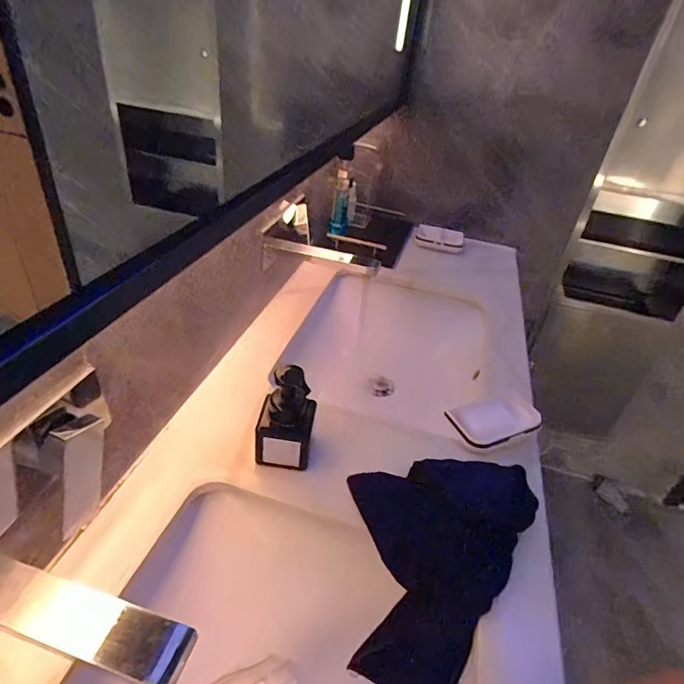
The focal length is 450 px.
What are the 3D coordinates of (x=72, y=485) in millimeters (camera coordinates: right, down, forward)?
(-251, 134, 415)

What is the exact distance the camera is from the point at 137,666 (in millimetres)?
261

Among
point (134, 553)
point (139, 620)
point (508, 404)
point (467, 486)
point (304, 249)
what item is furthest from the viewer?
point (304, 249)

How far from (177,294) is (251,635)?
414 mm

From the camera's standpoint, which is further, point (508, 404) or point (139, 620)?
point (508, 404)

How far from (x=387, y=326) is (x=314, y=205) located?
364 millimetres

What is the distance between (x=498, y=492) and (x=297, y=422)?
255mm

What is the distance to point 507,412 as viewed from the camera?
668 millimetres

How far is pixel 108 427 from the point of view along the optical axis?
47.3 cm

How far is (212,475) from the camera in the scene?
0.55 meters

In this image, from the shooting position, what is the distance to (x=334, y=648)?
0.51 m

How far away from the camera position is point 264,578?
531 millimetres

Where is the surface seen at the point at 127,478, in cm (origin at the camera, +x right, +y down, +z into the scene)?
(-25.4, 16.2, 52.7)

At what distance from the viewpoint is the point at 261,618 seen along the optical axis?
51.8 cm

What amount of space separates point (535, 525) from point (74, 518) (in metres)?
0.48

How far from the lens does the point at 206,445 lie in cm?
58.5

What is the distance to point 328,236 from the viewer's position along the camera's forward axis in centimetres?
118.6

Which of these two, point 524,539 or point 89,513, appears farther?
point 524,539

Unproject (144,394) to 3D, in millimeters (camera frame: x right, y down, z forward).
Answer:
(-234, 63, 528)

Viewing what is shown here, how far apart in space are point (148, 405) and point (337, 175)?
810 mm

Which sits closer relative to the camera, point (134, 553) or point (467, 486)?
point (134, 553)

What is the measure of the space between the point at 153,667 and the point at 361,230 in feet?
4.00

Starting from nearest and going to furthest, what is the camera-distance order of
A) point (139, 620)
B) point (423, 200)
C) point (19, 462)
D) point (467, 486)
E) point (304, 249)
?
point (139, 620) → point (19, 462) → point (467, 486) → point (304, 249) → point (423, 200)
